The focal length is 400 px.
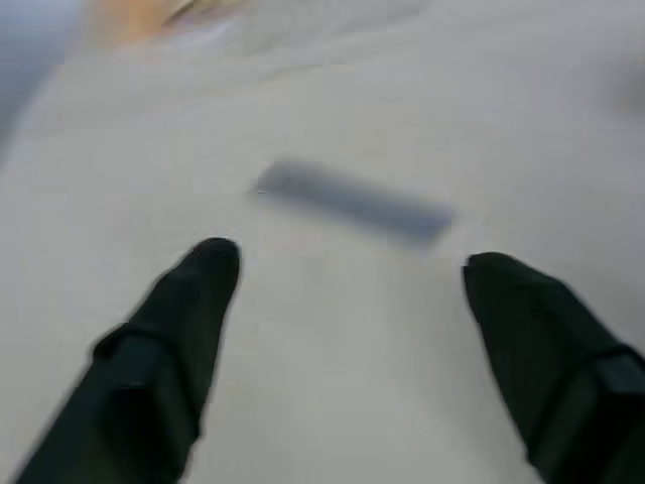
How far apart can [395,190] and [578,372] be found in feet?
0.636

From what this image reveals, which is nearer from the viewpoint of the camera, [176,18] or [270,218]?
[270,218]

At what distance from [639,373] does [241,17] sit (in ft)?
1.997

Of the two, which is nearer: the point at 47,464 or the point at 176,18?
the point at 47,464

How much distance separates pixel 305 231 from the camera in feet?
0.755

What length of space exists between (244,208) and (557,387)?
0.212m

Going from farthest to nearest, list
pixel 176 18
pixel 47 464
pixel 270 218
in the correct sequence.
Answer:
pixel 176 18, pixel 270 218, pixel 47 464

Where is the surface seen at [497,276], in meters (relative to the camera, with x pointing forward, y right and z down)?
(0.087, 0.039, 0.007)

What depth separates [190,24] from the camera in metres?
0.503

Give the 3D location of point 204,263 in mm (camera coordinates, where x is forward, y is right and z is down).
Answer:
(86, -25, 4)

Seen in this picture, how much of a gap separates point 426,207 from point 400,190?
0.023 metres

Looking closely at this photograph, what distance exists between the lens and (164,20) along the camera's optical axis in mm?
478

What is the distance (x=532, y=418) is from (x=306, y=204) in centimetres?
19.2

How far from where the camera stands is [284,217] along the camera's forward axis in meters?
0.242

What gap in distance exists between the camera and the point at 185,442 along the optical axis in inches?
2.73

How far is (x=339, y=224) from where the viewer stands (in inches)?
9.13

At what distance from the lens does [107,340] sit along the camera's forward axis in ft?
0.214

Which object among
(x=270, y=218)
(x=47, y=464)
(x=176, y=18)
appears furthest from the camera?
(x=176, y=18)

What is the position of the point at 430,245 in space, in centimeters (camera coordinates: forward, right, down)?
(21.2, 5.8, 0.1)

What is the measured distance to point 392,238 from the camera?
0.219 metres

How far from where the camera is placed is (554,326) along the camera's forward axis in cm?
6.8

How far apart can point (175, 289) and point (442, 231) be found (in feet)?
0.570
